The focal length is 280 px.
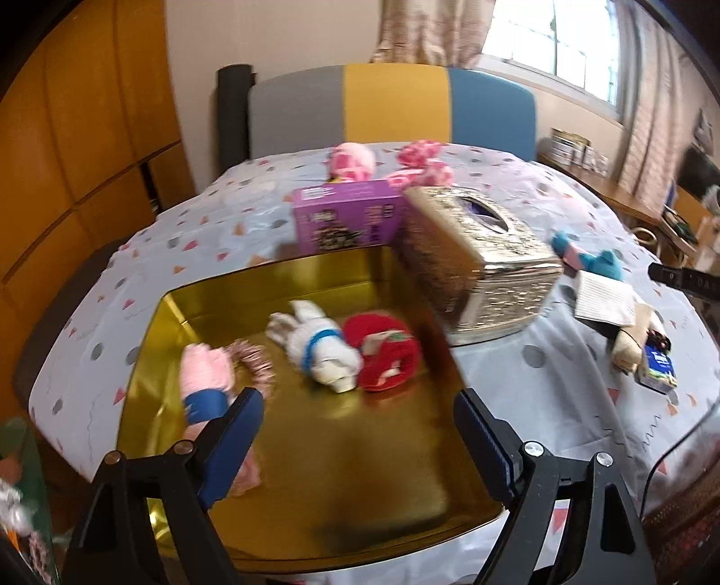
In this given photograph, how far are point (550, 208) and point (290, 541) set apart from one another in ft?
2.349

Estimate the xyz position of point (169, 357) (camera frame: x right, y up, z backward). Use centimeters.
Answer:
(-21.7, -5.0, -26.4)

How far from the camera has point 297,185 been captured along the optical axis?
1.913ft

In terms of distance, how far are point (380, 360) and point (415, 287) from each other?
0.077m

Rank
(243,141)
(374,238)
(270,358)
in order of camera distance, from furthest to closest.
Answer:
(243,141) > (374,238) > (270,358)

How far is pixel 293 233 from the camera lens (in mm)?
427

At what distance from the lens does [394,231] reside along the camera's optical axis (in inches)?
12.45

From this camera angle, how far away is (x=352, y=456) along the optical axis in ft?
0.646

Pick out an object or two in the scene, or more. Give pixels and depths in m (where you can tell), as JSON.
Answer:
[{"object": "blue collar", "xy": [308, 350], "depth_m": 0.216}, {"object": "glittery gold tissue box", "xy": [477, 257], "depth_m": 0.203}, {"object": "gold tin", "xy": [315, 455], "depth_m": 0.199}, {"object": "small blue carton", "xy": [657, 365]}, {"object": "blue band", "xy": [204, 407]}, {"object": "purple box", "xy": [347, 221], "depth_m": 0.294}]

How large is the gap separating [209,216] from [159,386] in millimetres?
415

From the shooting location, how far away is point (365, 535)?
15.2 centimetres

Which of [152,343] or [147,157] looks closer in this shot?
[152,343]

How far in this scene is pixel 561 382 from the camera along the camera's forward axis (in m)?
0.226

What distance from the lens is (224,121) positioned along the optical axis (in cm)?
86.7

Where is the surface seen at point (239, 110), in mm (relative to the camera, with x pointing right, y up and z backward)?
(-492, 848, -839)

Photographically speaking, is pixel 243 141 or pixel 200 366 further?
pixel 243 141

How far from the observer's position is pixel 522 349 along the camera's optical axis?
0.261m

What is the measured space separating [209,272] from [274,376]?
0.790 feet
